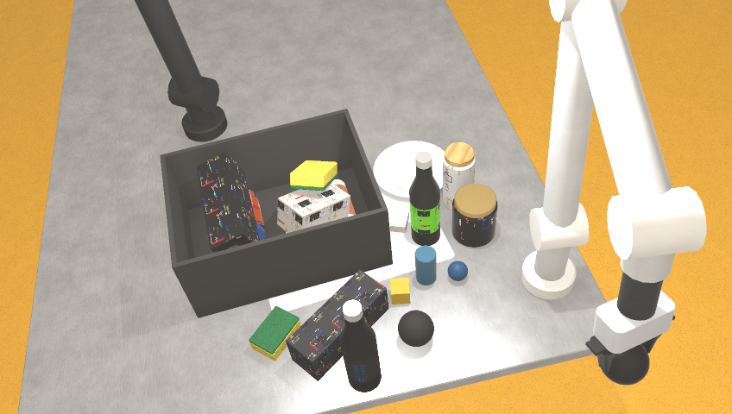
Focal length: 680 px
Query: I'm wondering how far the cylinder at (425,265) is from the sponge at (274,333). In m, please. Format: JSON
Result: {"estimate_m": 0.31}
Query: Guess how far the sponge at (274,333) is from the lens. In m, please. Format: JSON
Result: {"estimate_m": 1.25}
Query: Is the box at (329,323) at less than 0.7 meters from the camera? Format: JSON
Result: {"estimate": false}
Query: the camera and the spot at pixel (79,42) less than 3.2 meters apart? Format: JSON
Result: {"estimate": true}
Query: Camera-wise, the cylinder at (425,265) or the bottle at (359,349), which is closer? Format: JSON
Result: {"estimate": "bottle"}
